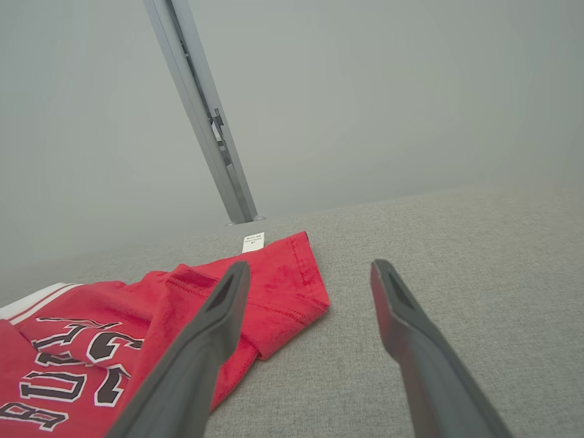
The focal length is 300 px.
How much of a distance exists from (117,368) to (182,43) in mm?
607

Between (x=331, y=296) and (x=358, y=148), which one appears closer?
(x=331, y=296)

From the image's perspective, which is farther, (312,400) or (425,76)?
(425,76)

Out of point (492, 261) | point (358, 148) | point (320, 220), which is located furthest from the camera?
point (358, 148)

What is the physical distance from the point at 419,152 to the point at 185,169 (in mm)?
524

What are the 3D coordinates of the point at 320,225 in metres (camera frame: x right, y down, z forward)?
(0.037, 0.009, 0.391)

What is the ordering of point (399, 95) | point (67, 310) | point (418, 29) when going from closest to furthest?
point (67, 310), point (418, 29), point (399, 95)

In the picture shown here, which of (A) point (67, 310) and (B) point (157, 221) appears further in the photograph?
(B) point (157, 221)

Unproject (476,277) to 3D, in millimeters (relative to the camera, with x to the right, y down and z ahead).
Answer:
(153, 49, 238)

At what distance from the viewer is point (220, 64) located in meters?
0.617

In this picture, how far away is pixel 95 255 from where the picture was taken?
0.490 m

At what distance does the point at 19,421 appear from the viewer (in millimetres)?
196

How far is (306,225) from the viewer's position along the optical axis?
0.399 metres

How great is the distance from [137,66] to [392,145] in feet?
1.767

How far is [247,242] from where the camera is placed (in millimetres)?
360

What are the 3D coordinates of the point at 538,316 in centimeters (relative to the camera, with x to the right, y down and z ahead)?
(17.2, 6.8, 19.4)

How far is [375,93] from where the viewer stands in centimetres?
60.4

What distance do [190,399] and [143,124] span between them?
0.727 m

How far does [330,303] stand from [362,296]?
0.027 m

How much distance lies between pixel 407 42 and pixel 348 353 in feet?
1.874

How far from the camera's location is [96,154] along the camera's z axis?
0.718 meters

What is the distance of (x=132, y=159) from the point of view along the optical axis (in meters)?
0.717

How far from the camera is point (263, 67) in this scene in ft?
1.997
